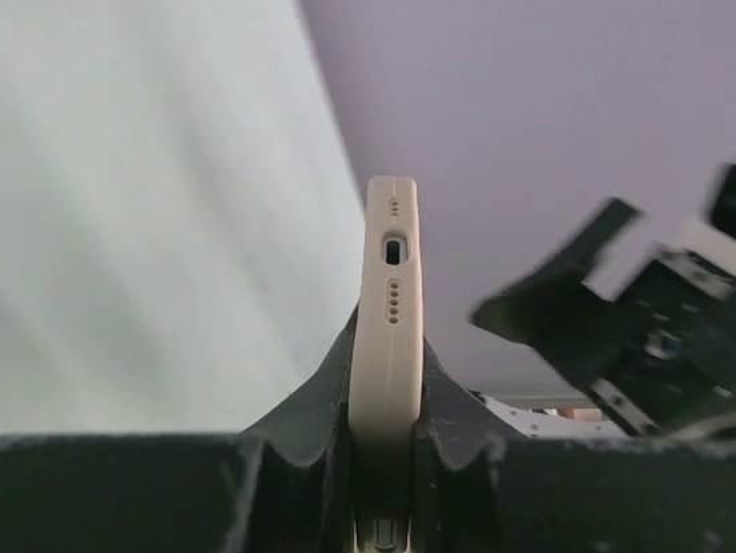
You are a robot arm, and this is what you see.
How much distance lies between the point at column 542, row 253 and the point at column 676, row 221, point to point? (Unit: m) 0.184 meters
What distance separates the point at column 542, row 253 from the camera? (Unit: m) 0.772 meters
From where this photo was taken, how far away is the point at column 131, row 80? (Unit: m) 0.348 meters
